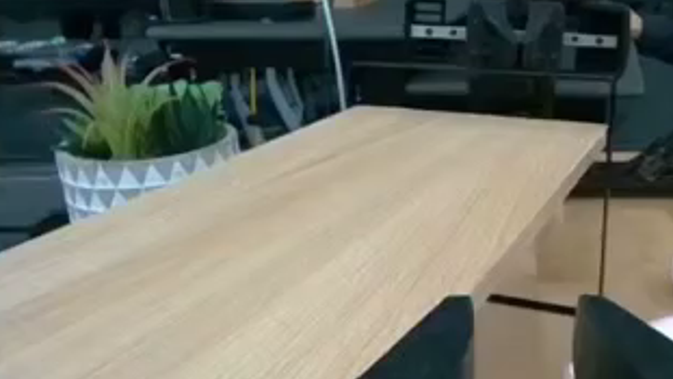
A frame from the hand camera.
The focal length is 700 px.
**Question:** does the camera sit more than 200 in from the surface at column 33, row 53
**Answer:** no

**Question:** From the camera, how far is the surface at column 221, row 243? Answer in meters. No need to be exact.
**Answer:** 0.31 m

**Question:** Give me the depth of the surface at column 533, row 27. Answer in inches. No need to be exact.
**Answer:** 21 in

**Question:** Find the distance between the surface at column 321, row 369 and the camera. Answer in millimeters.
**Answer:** 219 mm

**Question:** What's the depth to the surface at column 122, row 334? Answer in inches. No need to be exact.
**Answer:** 10 in

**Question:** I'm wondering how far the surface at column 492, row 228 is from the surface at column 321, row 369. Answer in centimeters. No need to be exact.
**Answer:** 12 cm

